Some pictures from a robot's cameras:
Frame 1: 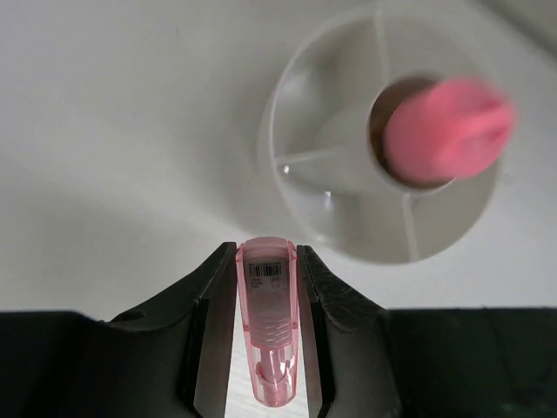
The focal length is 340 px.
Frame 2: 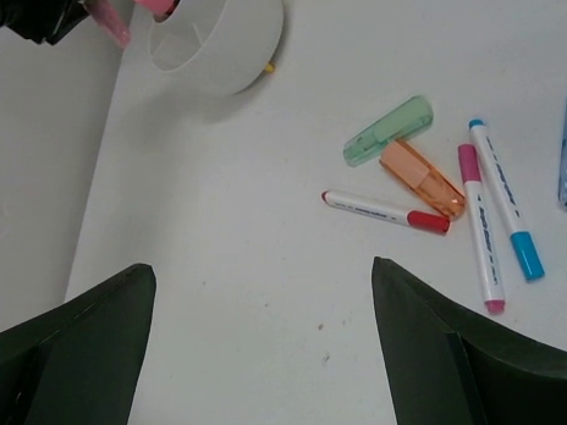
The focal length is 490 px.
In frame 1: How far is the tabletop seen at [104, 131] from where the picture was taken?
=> 26.0 centimeters
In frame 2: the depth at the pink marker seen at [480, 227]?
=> 33.8 centimeters
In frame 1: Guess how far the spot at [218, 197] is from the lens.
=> 27.9 centimeters
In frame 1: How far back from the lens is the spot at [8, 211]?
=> 24.9 centimeters
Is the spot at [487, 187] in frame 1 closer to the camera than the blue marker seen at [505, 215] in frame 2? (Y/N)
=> Y
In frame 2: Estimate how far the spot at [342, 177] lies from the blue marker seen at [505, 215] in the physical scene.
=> 15.1 centimeters
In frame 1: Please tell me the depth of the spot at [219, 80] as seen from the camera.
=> 27.4 centimeters
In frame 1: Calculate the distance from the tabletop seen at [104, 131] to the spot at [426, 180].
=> 23.2 centimeters
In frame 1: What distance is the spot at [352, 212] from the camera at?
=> 29.8 centimeters
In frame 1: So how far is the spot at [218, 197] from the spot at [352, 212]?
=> 11.6 centimeters
